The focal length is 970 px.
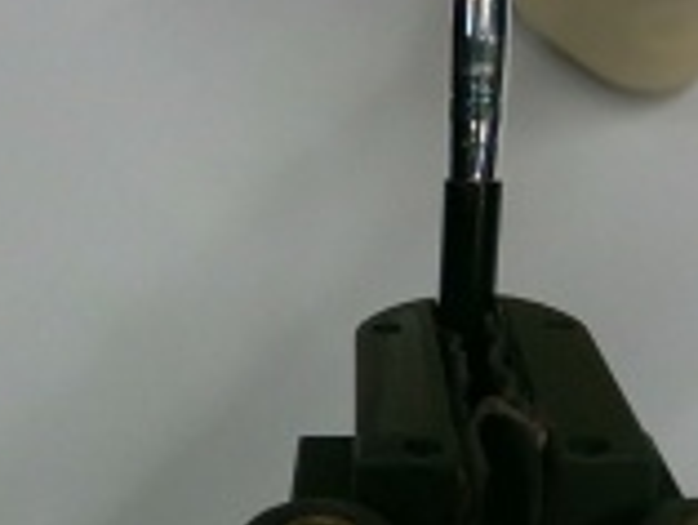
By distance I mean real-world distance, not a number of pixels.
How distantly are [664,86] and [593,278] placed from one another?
4.5 cm

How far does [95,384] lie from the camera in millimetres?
229

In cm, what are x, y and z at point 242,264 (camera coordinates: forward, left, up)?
(23.2, 2.5, -0.1)

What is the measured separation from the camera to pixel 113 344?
0.232 metres

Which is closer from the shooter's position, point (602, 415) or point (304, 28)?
point (602, 415)

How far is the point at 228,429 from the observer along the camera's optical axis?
0.220 m

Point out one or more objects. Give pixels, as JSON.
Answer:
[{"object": "thin brush", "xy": [482, 20]}]

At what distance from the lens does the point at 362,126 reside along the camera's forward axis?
237 millimetres

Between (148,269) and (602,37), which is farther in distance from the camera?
(148,269)

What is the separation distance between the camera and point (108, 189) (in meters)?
0.245

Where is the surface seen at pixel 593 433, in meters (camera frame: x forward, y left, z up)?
(0.081, -0.021, -0.015)

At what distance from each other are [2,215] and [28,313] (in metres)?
0.028

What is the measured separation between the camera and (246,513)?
0.697ft

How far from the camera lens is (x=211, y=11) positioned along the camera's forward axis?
25.6cm

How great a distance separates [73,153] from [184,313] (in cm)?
5.4

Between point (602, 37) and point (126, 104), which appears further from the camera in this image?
point (126, 104)

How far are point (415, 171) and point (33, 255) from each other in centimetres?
9.7

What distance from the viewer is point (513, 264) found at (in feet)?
0.718
